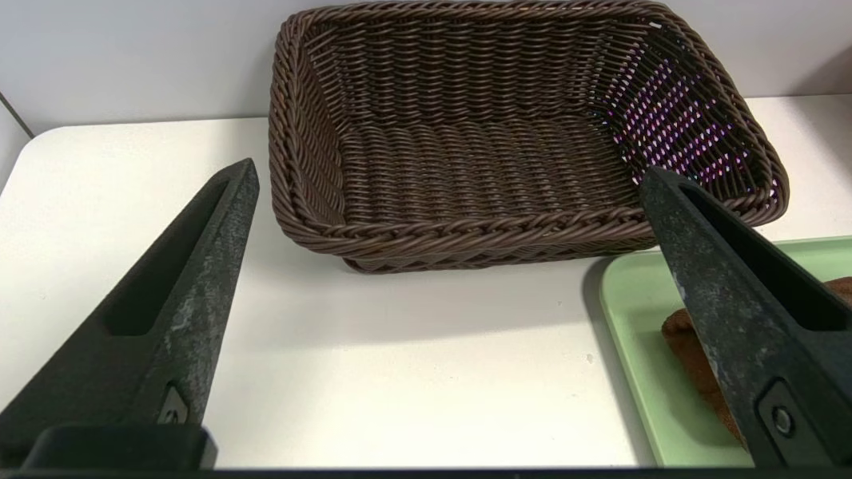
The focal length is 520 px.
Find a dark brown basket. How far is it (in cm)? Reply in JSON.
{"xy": [477, 118], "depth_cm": 43.2}
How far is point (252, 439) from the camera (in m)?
0.290
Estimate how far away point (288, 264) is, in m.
0.359
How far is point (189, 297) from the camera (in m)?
0.080
